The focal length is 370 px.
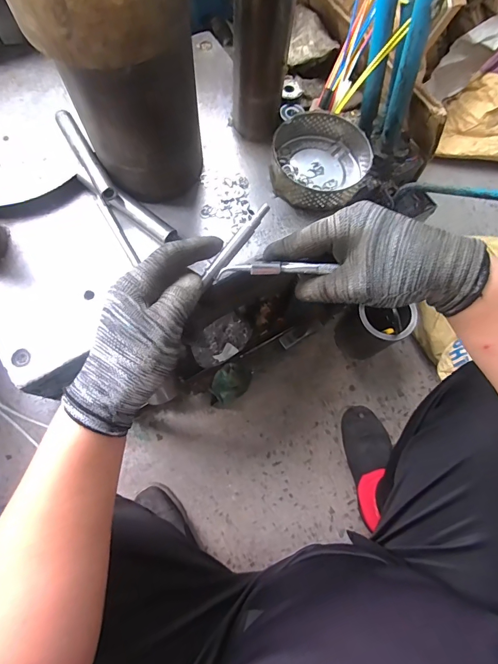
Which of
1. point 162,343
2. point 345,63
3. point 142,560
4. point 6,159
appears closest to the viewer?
point 162,343

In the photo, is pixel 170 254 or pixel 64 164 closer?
pixel 170 254

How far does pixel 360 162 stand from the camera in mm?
499

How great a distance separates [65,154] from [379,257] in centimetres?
41.9

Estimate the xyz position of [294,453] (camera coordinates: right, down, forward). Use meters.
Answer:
(0.102, 0.274, 0.824)

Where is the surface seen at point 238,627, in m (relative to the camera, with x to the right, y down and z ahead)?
(-0.011, 0.306, 0.376)

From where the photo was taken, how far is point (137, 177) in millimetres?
434

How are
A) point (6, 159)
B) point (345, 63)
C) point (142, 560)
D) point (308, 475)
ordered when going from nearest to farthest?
point (142, 560)
point (6, 159)
point (345, 63)
point (308, 475)

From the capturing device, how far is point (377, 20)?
1.548 feet

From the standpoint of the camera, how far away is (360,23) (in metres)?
0.50

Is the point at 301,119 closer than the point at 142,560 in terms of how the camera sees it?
No

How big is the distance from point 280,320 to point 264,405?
7.95 inches

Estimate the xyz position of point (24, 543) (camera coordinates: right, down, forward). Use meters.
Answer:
(-0.155, 0.146, 0.249)

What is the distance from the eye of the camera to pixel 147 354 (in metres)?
0.27

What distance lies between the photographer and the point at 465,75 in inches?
41.59

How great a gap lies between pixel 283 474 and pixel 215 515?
0.17m

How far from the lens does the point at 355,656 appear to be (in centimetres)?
26.8

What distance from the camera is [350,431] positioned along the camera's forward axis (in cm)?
79.5

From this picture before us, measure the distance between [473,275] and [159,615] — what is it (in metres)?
0.44

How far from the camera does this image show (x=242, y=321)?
799 millimetres

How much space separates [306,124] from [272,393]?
0.55 metres

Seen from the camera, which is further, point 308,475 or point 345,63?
point 308,475

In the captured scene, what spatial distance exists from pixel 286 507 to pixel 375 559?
0.39m
